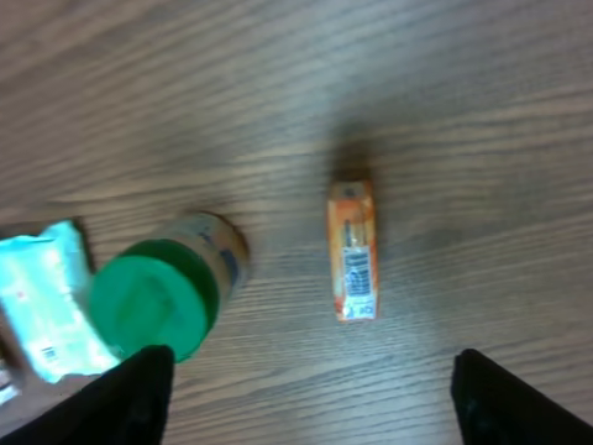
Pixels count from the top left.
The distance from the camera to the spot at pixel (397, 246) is 0.26 m.
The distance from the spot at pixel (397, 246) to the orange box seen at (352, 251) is 0.06 m.
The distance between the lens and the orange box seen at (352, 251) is 0.21 m.
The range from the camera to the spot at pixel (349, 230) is 0.21 m.
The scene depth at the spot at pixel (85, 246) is 0.30 m.
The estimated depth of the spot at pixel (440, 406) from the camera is 0.30 m.
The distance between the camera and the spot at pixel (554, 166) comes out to 0.23 m.
